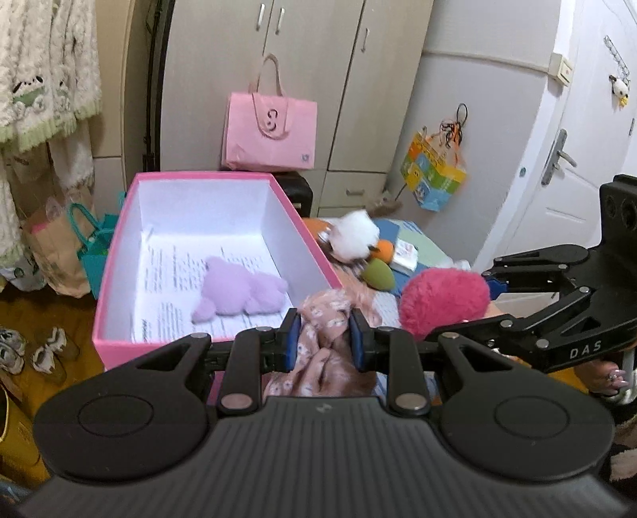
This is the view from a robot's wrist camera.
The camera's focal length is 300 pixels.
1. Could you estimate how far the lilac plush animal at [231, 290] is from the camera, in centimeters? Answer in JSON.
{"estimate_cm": 32.0}
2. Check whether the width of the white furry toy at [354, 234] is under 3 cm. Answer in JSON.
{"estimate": false}
